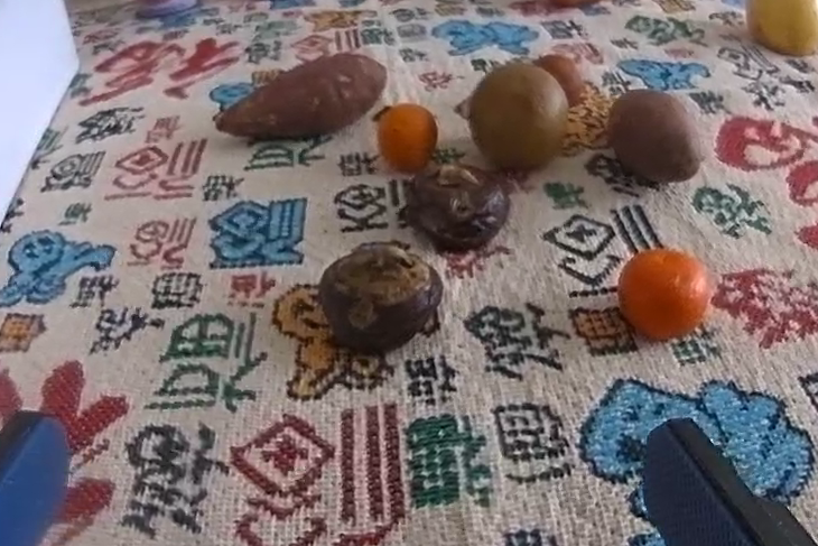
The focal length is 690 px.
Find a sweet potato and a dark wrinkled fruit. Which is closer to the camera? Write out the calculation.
Sweet potato: at (301, 94), depth ≈ 35.5 cm
Dark wrinkled fruit: at (379, 296), depth ≈ 22.7 cm
Depths: 22.7 < 35.5
Closer: dark wrinkled fruit
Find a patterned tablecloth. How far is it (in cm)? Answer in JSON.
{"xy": [472, 524], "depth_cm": 17.5}
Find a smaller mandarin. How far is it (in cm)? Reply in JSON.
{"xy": [406, 135], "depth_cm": 31.6}
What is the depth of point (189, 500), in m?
0.192
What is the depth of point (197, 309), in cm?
26.5
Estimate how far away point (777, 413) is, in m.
0.186
